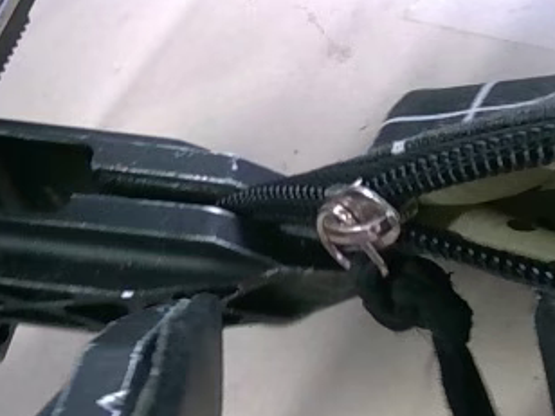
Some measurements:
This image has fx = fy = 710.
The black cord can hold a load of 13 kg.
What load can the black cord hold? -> The black cord can hold 13 kg.
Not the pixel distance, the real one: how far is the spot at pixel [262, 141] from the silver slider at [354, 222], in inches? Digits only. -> 6
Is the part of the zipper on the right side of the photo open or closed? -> open
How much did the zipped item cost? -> can't tell from the photo
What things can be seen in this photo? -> zipper, metal slider, knotted black cord, dark fabric with white lines, black gripper, pale surface
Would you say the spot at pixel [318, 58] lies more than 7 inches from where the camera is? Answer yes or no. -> Yes.
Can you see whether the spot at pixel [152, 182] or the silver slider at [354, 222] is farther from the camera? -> spot at pixel [152, 182]
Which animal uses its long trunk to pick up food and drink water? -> An elephant uses its trunk to pick up food and drink water.
